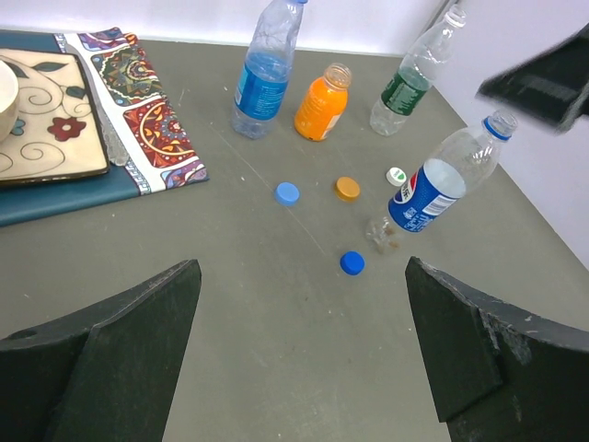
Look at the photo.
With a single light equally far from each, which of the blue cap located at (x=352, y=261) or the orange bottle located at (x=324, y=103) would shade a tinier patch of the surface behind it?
The blue cap
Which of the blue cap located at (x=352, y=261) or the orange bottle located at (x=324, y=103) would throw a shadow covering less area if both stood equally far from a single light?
The blue cap
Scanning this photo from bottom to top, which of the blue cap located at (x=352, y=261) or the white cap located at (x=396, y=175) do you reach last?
The white cap
